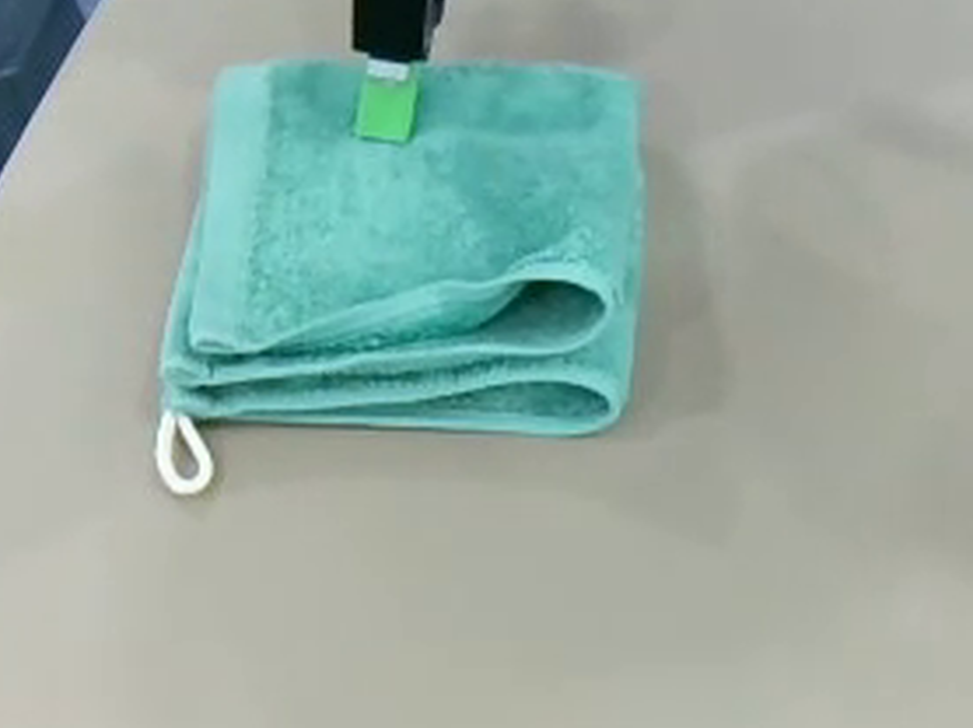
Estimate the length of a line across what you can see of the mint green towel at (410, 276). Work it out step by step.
Real size ≈ 17.0 cm
Opposite edges: (180, 276), (638, 276)
Size in pixels = 638 − 180 = 458 px
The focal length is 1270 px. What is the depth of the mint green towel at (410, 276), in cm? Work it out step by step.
Depth = focal length × real size ÷ size in pixels = 1270 × 17.0 ÷ 458 = 47.1 cm
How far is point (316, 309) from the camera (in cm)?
44.4
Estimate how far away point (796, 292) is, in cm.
48.6
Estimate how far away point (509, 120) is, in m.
0.49
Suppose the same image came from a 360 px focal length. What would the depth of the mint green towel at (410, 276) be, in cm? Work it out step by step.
Depth = focal length × real size ÷ size in pixels = 360 × 17.0 ÷ 458 = 13.4 cm
